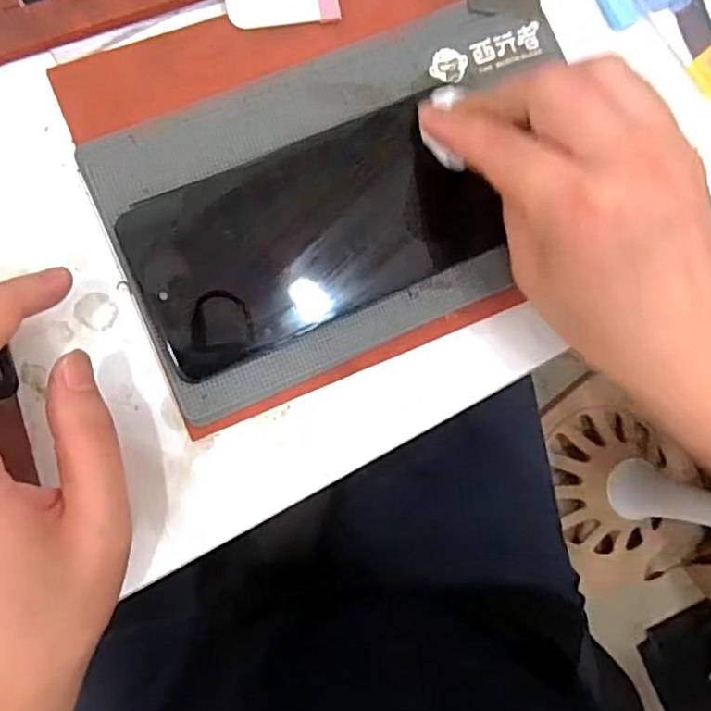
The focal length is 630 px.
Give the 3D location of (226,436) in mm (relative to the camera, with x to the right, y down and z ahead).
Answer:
(-57, 35, 271)

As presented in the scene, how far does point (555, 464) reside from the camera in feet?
3.591

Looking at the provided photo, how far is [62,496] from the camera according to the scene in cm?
20.8

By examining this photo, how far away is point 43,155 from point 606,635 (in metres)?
1.201

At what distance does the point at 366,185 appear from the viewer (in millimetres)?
266

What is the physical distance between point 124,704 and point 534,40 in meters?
0.523

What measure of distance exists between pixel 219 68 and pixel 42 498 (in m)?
0.192

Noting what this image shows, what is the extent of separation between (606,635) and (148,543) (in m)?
1.105

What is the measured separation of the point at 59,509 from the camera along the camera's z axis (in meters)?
0.204

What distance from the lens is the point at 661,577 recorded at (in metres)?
1.138

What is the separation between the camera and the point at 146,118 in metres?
0.258

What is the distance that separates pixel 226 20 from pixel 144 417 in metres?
0.179

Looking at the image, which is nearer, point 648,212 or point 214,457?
point 648,212

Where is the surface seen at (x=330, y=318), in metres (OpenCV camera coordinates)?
(-0.012, -0.016, 0.268)

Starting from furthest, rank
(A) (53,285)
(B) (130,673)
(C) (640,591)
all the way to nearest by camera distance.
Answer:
1. (C) (640,591)
2. (B) (130,673)
3. (A) (53,285)

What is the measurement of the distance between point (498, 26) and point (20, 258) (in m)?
0.240

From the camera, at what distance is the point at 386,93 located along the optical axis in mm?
279

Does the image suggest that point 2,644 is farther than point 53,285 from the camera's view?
No

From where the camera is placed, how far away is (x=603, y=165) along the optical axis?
21.9 cm

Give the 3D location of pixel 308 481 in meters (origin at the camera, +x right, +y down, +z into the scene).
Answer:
(-0.022, 0.054, 0.276)

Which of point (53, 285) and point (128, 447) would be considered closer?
point (53, 285)

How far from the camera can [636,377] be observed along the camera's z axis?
0.251 meters

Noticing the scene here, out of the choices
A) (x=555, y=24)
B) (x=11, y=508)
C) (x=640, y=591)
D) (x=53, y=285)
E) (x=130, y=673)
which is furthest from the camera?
(x=640, y=591)
